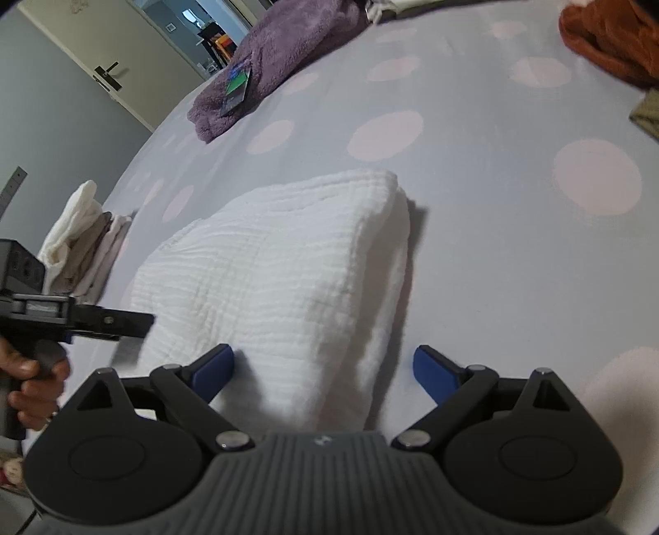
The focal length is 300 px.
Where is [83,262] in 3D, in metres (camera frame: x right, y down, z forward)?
(-0.440, -0.023, 0.433)

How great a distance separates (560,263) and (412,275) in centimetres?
9.0

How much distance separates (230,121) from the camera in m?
0.496

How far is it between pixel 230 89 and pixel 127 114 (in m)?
1.784

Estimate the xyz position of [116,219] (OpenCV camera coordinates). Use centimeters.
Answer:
(-41.1, -10.9, 50.0)

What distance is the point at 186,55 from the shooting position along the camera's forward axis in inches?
74.18

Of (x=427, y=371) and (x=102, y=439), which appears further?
(x=427, y=371)

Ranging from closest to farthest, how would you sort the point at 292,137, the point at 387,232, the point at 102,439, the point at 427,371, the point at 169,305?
1. the point at 102,439
2. the point at 427,371
3. the point at 387,232
4. the point at 169,305
5. the point at 292,137

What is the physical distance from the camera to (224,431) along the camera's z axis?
0.060 m

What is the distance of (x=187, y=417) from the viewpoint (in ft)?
0.207

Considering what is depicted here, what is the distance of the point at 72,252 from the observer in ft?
1.373

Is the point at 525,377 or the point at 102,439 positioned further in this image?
the point at 525,377

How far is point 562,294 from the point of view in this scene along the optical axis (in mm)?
127

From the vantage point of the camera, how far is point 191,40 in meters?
2.910

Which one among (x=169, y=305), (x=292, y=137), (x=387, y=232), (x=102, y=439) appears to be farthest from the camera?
(x=292, y=137)

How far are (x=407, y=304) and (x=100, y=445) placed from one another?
158 millimetres

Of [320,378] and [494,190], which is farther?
[494,190]

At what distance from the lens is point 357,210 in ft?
0.502

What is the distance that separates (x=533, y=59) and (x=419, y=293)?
0.997 feet

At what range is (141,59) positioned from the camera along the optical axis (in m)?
1.535

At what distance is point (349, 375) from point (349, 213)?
0.079 metres

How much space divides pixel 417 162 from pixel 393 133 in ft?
0.168

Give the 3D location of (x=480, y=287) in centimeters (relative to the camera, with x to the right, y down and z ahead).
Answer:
(8.5, 0.7, 15.4)
